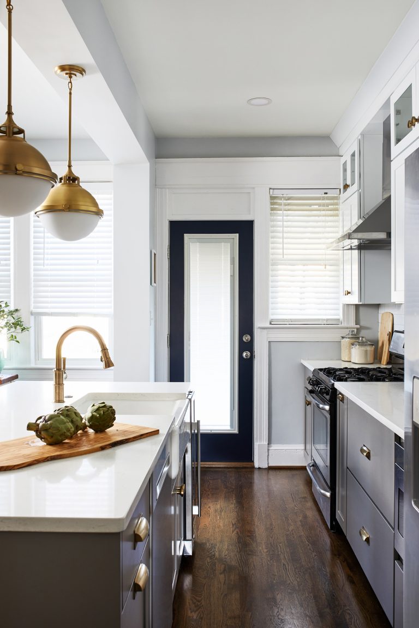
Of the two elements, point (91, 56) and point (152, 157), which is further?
point (152, 157)

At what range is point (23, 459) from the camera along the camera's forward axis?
4.33 ft

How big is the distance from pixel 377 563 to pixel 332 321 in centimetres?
223

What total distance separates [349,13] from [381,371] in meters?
2.01

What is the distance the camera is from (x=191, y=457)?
247 cm

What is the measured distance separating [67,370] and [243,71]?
2699 mm

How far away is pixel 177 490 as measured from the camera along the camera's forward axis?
202 cm

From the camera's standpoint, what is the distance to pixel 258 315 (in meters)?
4.04

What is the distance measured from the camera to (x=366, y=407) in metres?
2.19

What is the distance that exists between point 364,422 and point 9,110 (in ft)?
6.34

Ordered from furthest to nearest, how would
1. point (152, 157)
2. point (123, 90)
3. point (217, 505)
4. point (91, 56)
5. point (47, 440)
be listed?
point (152, 157) > point (217, 505) > point (123, 90) > point (91, 56) > point (47, 440)

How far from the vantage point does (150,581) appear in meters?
1.42

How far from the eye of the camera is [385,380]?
286 centimetres

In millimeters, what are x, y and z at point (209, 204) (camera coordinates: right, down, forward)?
(2, -909, 4059)

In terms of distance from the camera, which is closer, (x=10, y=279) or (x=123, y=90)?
(x=123, y=90)

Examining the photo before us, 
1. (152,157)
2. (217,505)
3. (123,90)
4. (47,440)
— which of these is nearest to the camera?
(47,440)

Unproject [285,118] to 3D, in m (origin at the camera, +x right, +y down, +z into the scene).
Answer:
(0.57, -1.46, 3.63)

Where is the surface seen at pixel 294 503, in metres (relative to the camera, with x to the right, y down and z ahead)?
(0.57, 1.28, 3.30)

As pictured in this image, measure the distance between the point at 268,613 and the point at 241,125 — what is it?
3218mm

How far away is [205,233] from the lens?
13.4 feet

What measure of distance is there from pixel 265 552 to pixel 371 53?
9.13 feet

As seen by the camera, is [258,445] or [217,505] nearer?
[217,505]

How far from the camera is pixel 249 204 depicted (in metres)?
4.05
